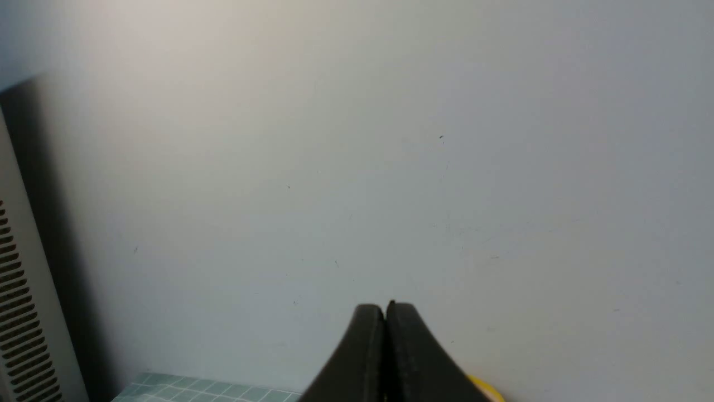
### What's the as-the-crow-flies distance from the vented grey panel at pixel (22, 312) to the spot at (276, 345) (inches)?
about 20.3 inches

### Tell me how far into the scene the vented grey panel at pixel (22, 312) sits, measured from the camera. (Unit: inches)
about 38.3 inches

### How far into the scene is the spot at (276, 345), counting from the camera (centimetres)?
about 87.2 centimetres

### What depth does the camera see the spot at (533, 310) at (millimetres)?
about 640 millimetres

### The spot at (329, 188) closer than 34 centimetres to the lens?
no

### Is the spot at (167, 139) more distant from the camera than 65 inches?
no

